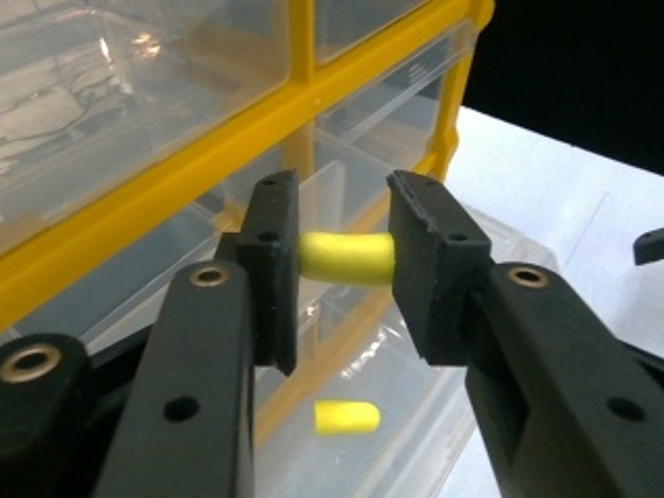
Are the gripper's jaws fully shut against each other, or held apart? Held apart, partly open around an object
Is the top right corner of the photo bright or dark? Dark, almost black
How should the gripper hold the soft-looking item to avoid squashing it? With a light, gentle grip
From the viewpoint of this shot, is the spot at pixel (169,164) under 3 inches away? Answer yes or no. no
